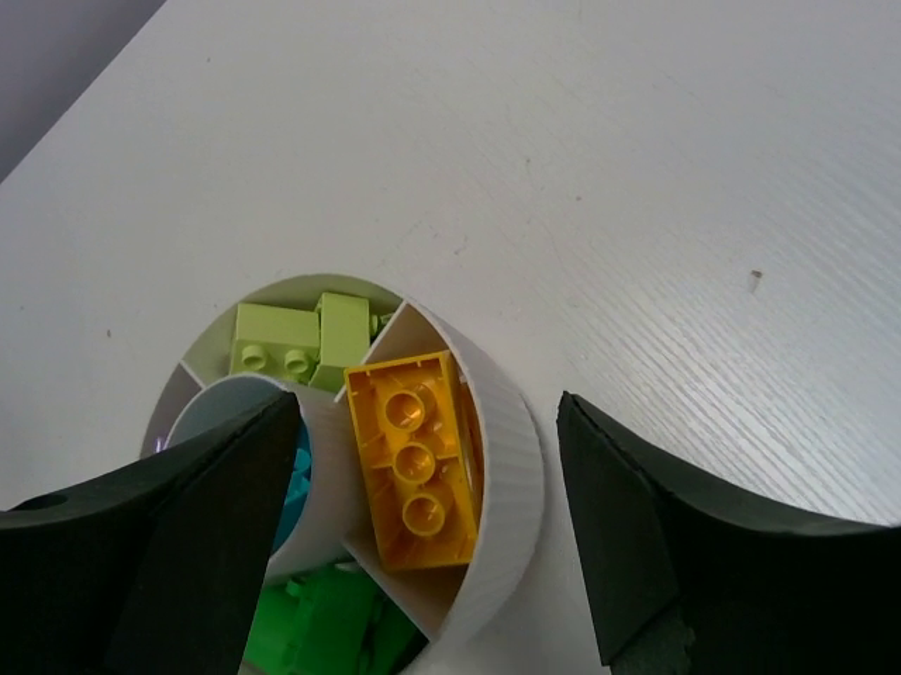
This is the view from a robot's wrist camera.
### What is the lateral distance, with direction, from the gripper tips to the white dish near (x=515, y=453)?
It comes to 1.1 inches to the right.

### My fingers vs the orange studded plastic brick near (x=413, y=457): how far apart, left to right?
Something like 0.2 inches to the left.

